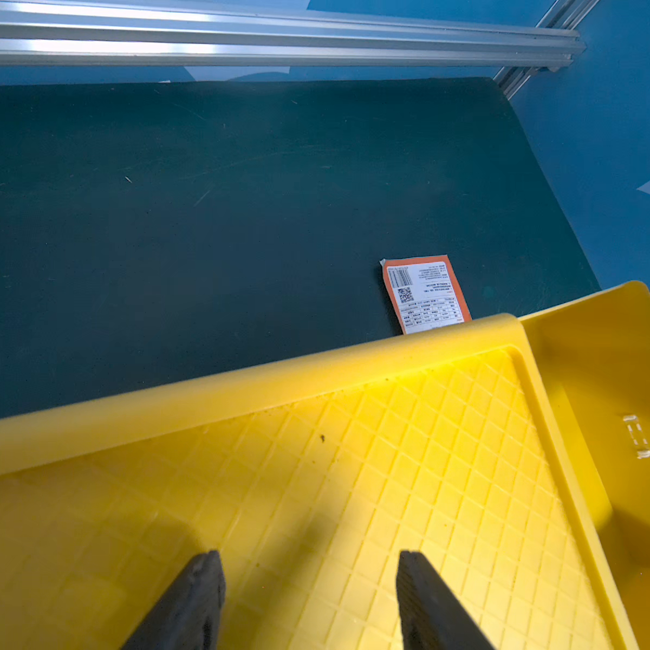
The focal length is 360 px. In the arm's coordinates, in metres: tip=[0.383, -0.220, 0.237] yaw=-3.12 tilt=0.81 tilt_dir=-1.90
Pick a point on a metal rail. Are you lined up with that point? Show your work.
Metal rail: pixel (40, 32)
Where the gripper would land, going straight down: (293, 538)
Error right in the picture ~ -0.155 m
Error up in the picture ~ 0.309 m
Picture right, in the arm's axes = (cos(yaw), sin(yaw)) = (cos(-3.12), sin(-3.12)) = (-1.000, -0.022)
Picture up, in the arm's axes = (-sin(yaw), cos(yaw)) = (0.022, -1.000)
Move = error right * picture right + error up * picture up = -0.155 * (-1.000, -0.022) + 0.309 * (0.022, -1.000) = (0.162, -0.306) m
Goal = tip + move = (0.383, -0.220) + (0.162, -0.306) = (0.545, -0.526) m
Distance to move = sqrt(0.162**2 + (-0.306)**2) = 0.346 m
Lined up (within 0.02 m)? 0.346 >= 0.02, so no
